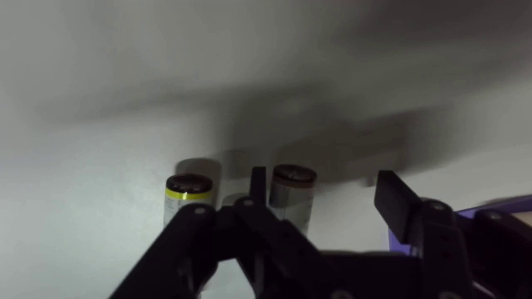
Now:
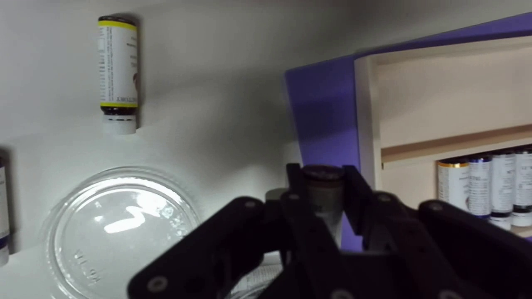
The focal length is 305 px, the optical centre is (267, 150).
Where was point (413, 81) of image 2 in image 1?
out of view
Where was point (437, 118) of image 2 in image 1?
out of view
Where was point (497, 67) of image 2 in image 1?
out of view
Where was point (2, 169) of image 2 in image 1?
out of view
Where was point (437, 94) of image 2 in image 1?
out of view
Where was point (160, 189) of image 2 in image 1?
out of view
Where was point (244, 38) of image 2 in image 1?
[345, 188]
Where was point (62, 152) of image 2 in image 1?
out of view
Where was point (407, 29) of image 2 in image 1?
out of view
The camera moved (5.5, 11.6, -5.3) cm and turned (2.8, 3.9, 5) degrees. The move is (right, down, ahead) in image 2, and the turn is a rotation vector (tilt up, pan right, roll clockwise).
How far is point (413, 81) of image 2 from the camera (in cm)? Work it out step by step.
In image 1: out of view, so can't triangulate
Estimated depth ≈ 26.9 cm
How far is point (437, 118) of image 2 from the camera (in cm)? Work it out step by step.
In image 1: out of view, so can't triangulate
Estimated depth ≈ 28.0 cm
